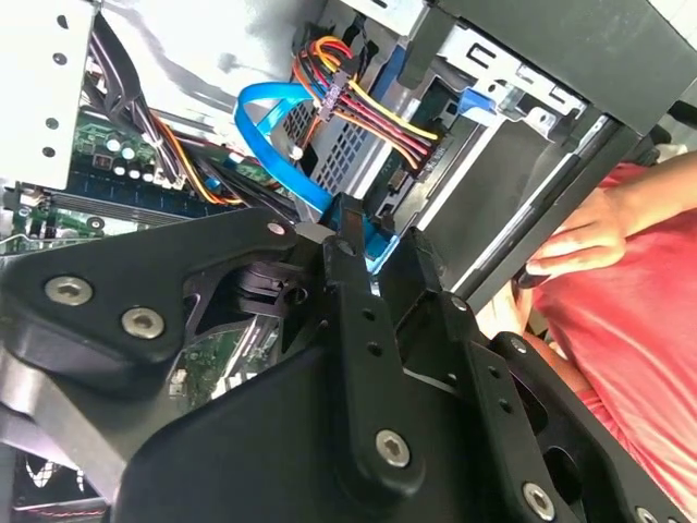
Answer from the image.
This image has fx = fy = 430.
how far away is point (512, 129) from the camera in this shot Maybe 9.9 in.
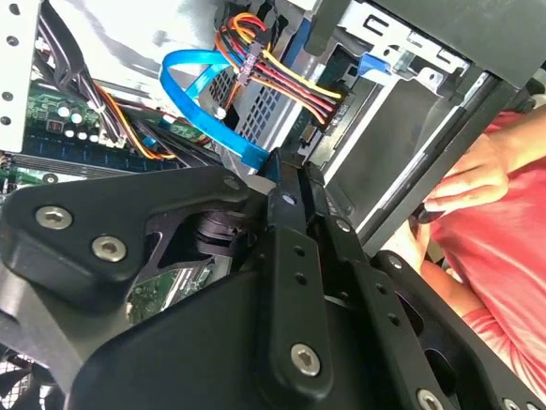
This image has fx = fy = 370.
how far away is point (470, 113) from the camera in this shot Maybe 7.9 in.
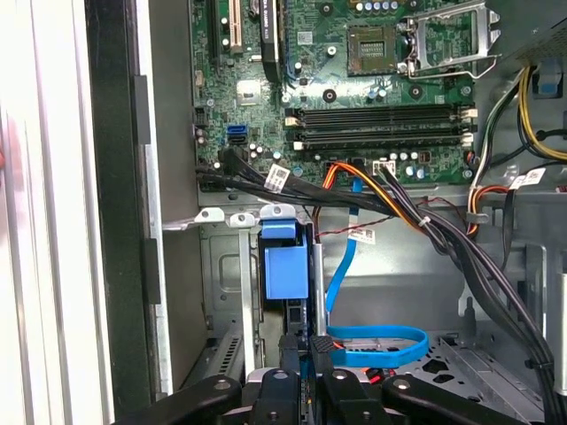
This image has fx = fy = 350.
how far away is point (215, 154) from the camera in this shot Maybe 12.3 in.
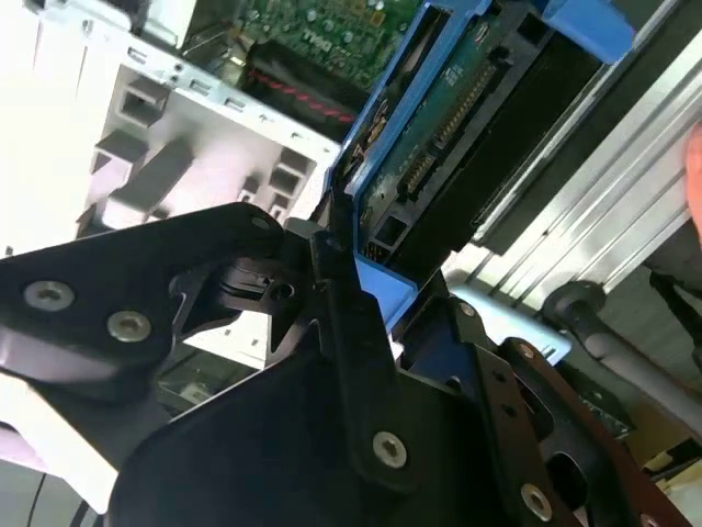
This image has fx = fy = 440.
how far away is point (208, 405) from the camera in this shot Maybe 2.6 in.
